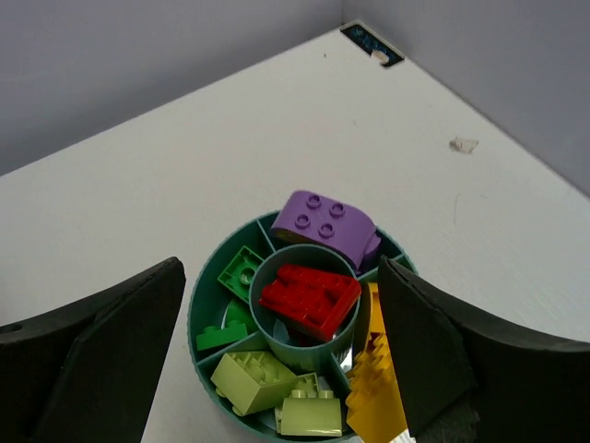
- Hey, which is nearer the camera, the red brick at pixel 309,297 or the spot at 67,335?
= spot at 67,335
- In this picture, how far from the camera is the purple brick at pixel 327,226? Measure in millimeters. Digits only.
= 218
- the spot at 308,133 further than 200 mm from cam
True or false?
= True.
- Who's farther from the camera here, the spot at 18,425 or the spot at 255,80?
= spot at 255,80
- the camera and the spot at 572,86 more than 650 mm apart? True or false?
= False.
